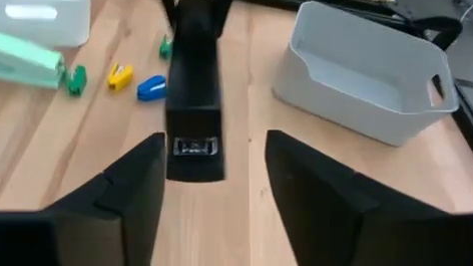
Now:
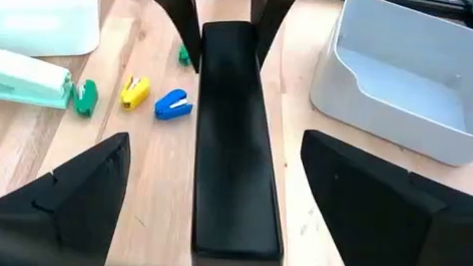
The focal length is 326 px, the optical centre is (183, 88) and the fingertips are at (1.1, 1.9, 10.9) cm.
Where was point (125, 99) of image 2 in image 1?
[111, 82]
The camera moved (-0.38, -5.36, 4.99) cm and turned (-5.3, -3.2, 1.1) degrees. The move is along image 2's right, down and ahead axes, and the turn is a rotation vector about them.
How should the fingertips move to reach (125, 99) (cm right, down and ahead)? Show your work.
In image 1: (111, 82)
Lens distortion: small
Without the rotation = (111, 82) rotated by (5.3, 3.2, -1.1) degrees = (129, 53)
Parallax in y = 53 - 99 = -46 px
Pixels from centre = 53 - 88 = -35 px
Depth = (focal length * move down - pixels from centre * move ahead) / parallax = (326 * (-5.36) - (-35) * 4.99) / (-46) = (-1747.36 - (-174.65)) / (-46) = -1572.71 / (-46) = 34.2 cm
Right of the camera = (x - centre x) * depth / focal length = (125 - 183) * 34.2 / 326 = -6.1 cm
Down from the camera = (y - centre y) * depth / focal length = (99 - 88) * 34.2 / 326 = 1.2 cm
Offset = (right, down, depth) - fingertips = (-6.1, 1.2, 34.2) - (1.1, 1.9, 10.9) = (-7.2, -0.7, 23.3) cm
Between the fingers? no
